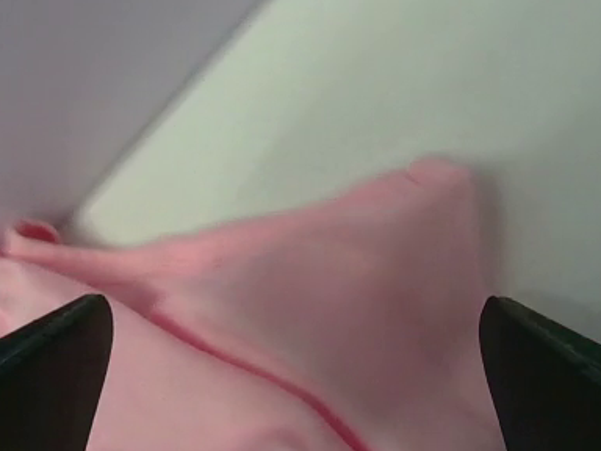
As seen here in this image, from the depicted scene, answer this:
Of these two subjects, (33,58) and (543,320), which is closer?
(543,320)

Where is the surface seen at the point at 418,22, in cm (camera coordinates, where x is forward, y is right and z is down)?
(18.7, 3.6, -6.2)

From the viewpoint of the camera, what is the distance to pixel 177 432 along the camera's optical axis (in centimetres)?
21.3

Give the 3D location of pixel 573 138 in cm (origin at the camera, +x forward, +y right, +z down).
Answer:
(16.1, 7.1, -2.3)

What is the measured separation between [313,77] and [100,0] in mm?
74

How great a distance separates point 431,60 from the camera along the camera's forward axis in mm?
183

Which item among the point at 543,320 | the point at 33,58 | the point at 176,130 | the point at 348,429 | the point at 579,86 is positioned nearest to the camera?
the point at 543,320

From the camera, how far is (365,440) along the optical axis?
178 mm

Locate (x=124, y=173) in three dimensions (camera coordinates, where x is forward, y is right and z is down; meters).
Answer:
(0.241, -0.069, -0.021)

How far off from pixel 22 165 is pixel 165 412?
0.364 feet

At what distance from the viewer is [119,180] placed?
24.2 cm

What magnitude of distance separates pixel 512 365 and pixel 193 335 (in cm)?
12.1

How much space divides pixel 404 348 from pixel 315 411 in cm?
3.5

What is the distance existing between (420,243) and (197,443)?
102 mm

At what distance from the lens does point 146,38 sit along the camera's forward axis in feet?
0.731

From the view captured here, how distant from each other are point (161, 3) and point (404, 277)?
0.127 metres

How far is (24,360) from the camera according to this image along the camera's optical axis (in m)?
0.103

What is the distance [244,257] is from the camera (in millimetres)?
207

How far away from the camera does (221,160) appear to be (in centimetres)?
21.8

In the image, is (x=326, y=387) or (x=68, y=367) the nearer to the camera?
(x=68, y=367)

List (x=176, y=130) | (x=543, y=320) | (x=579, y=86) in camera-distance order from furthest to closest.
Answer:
(x=176, y=130)
(x=579, y=86)
(x=543, y=320)

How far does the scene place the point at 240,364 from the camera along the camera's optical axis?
206 millimetres

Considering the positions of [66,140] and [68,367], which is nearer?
[68,367]
